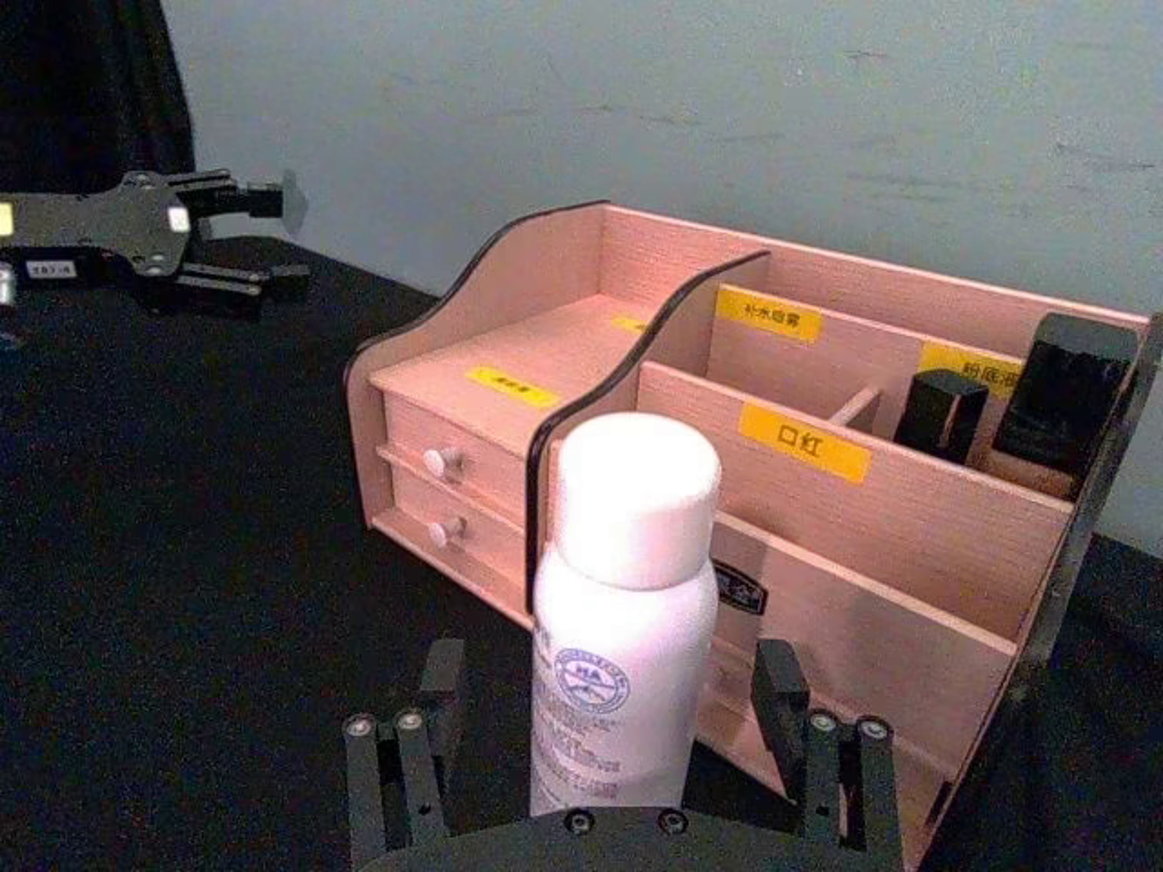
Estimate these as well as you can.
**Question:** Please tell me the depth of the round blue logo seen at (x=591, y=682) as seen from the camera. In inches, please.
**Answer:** 6.3

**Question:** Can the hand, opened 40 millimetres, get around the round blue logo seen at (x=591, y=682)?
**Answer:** yes

